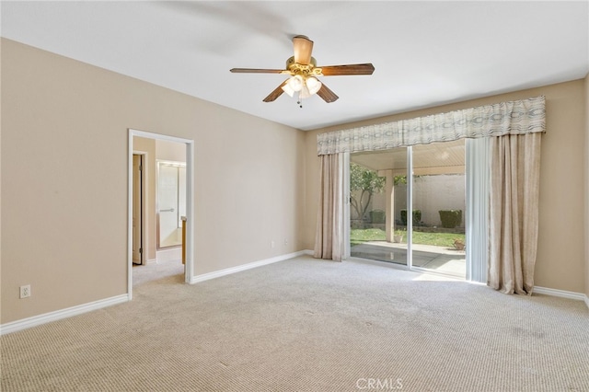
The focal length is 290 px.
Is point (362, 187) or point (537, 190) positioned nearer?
point (537, 190)

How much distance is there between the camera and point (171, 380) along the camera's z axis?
76.4 inches

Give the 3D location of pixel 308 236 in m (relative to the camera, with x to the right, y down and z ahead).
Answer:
(0.30, 0.87, 6.12)

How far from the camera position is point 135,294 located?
3643mm

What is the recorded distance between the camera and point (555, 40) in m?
2.57

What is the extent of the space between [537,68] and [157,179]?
606cm

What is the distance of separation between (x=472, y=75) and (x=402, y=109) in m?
1.31

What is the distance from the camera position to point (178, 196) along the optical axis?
6160mm

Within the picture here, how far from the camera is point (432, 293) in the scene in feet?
12.1

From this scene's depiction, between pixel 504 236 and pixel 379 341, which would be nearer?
pixel 379 341

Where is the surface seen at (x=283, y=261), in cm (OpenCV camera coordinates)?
(-20, 124, 542)

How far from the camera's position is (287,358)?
2.21m

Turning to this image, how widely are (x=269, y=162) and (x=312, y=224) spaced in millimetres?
1666

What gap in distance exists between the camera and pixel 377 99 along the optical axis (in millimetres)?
4180

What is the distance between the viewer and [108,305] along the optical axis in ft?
10.6

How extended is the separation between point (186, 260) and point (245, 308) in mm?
1397

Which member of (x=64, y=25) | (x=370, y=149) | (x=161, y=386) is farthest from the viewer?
(x=370, y=149)

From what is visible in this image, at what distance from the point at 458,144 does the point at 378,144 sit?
1222 millimetres

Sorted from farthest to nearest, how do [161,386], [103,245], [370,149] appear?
[370,149] > [103,245] > [161,386]

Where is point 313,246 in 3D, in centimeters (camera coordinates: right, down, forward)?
(40, 105, 606)

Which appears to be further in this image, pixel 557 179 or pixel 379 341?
pixel 557 179

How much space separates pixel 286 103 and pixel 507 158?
308cm

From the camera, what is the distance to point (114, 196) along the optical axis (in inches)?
130
